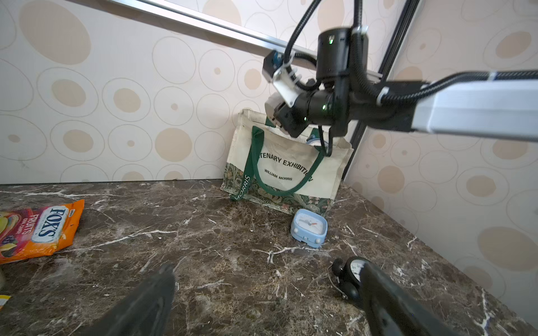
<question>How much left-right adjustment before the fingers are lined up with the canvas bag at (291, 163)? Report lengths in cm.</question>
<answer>About 6.2 centimetres to the right.</answer>
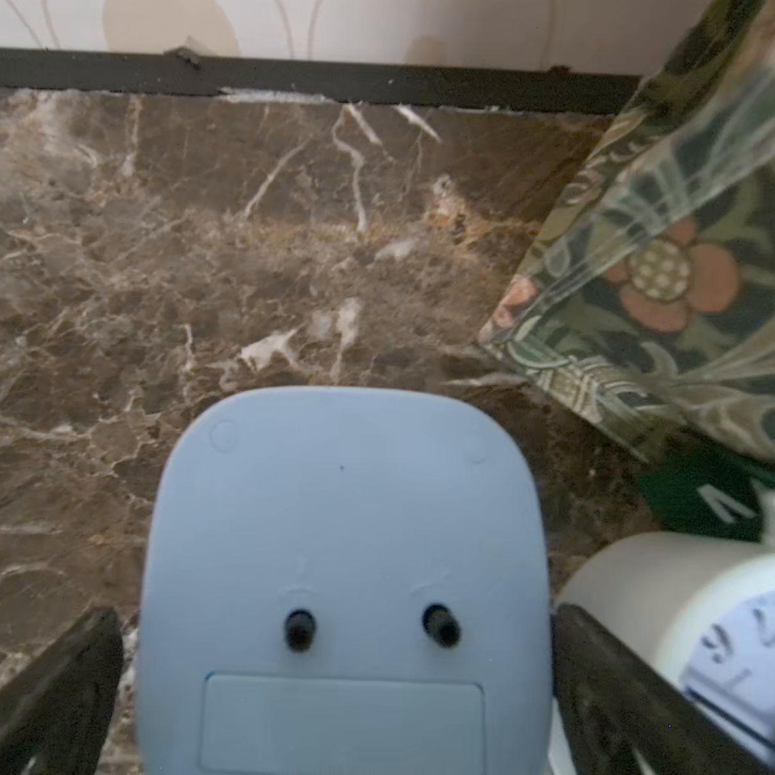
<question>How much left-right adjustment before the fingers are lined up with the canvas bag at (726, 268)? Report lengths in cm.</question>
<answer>About 7.1 centimetres to the right.</answer>
